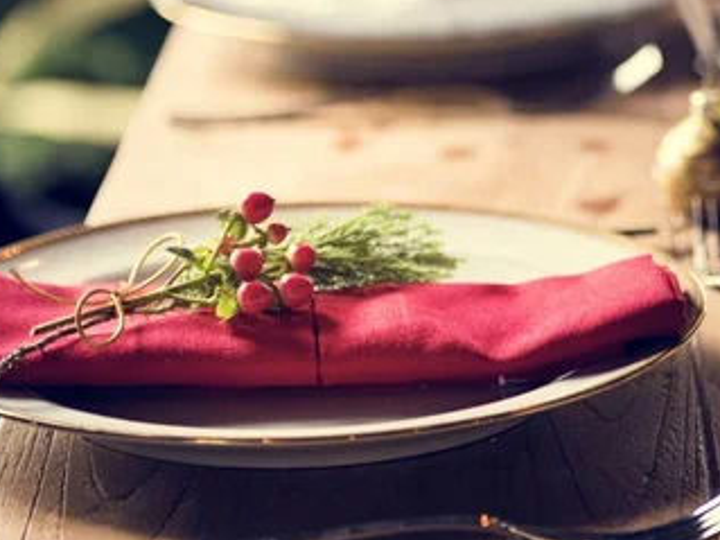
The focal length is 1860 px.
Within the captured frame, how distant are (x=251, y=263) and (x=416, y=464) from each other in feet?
0.38

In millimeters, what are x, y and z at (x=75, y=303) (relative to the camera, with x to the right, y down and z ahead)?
(-128, 15, 840)

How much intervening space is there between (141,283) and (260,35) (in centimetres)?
51

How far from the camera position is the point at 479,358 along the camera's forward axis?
80 centimetres

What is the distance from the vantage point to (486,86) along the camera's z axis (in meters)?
1.38

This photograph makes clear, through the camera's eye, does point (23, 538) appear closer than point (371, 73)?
Yes

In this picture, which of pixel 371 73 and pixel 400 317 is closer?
pixel 400 317

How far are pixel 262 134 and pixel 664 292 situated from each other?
1.68 ft

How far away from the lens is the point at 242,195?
44.8 inches

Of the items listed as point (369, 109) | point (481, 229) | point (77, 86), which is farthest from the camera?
point (77, 86)

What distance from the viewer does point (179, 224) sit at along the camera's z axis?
38.6 inches

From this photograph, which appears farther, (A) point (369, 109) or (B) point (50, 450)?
(A) point (369, 109)

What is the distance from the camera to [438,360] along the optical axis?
0.80m

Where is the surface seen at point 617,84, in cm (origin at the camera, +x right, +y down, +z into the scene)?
(19, -14, 136)

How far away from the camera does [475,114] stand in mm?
1309

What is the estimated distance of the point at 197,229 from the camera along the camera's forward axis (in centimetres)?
98

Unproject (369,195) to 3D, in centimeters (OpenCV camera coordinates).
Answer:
(1, -5, 114)

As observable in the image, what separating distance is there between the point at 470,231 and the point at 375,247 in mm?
90

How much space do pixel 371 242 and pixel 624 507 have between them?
0.20 meters

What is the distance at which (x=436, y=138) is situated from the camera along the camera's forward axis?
1.26 meters

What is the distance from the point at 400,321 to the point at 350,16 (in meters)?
0.62

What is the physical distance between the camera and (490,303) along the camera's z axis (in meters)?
0.85

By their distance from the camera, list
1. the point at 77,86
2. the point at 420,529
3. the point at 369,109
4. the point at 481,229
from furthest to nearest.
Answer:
1. the point at 77,86
2. the point at 369,109
3. the point at 481,229
4. the point at 420,529
